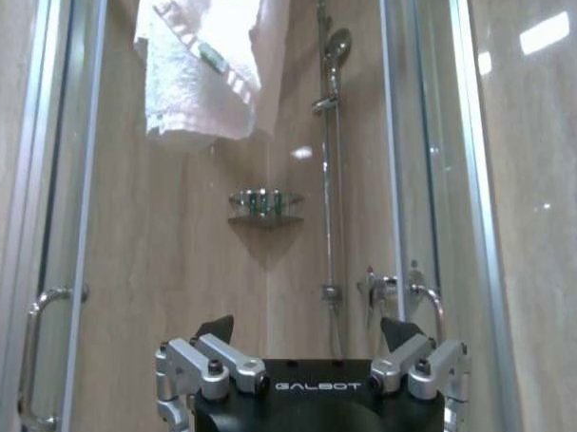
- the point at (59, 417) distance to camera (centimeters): 43.3
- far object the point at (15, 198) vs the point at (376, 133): point at (376, 133)
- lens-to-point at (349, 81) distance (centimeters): 112.2
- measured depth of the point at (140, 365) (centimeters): 91.6
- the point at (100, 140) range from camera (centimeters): 92.1
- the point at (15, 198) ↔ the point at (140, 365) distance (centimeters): 45.1
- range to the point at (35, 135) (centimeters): 80.1
